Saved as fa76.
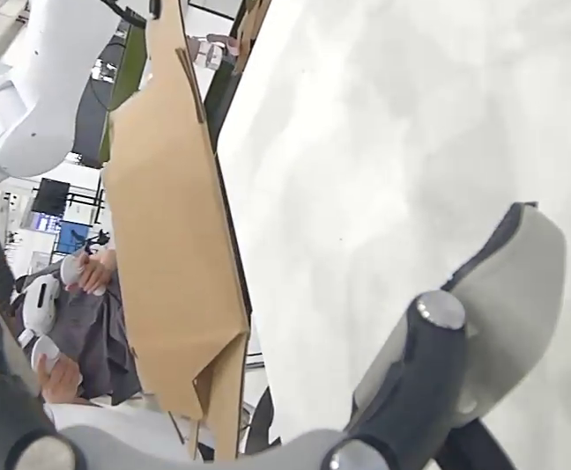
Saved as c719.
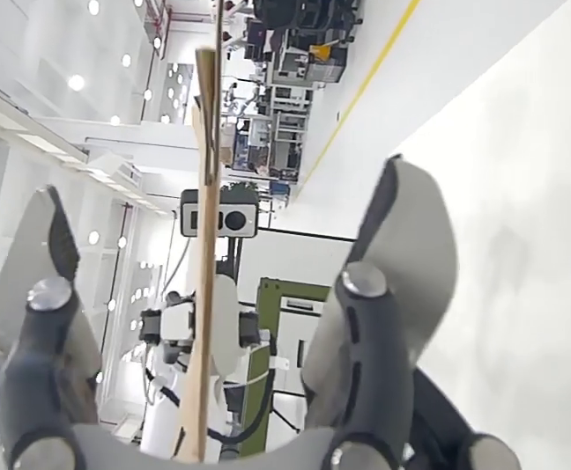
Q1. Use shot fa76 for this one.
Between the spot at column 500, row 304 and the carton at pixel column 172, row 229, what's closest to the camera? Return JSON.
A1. {"estimate": "spot at column 500, row 304"}

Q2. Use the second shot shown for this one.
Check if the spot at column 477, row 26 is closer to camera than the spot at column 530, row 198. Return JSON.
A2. {"estimate": false}

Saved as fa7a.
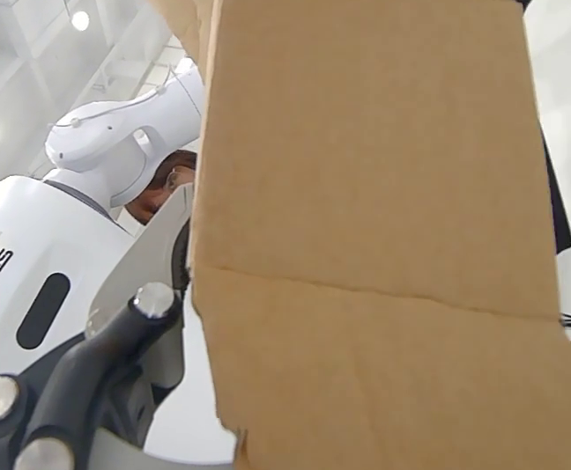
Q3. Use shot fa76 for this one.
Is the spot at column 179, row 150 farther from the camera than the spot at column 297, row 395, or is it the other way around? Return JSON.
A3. {"estimate": "spot at column 297, row 395"}

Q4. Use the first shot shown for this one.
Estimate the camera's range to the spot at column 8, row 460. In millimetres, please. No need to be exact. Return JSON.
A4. {"estimate_mm": 60}

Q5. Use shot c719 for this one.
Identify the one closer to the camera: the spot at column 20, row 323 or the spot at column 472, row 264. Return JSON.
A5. {"estimate": "spot at column 20, row 323"}

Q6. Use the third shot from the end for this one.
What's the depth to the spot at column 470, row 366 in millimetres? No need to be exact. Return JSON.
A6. {"estimate_mm": 82}

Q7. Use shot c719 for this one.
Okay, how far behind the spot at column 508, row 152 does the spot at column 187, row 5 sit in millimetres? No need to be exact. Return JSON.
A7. {"estimate_mm": 5413}

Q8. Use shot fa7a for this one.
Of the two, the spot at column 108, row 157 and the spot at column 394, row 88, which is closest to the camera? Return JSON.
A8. {"estimate": "spot at column 394, row 88"}

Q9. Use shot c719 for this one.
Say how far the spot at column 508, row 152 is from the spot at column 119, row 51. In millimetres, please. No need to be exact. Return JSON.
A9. {"estimate_mm": 6471}

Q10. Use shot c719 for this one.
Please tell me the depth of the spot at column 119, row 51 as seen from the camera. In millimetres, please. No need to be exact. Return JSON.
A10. {"estimate_mm": 5640}

